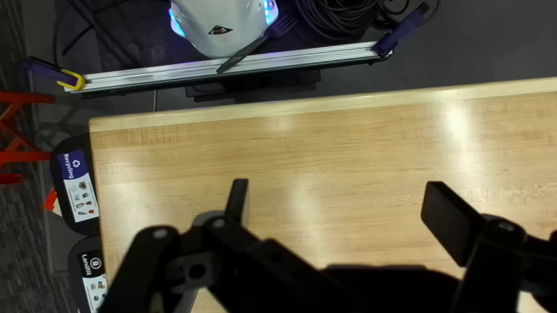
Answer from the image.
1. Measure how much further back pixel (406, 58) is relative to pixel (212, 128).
around 1.00 metres
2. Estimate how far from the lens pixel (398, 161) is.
around 0.47 metres
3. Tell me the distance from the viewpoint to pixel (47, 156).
around 1.50 metres
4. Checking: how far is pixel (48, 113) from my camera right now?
around 1.68 metres
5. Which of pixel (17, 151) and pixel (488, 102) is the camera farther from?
pixel (17, 151)
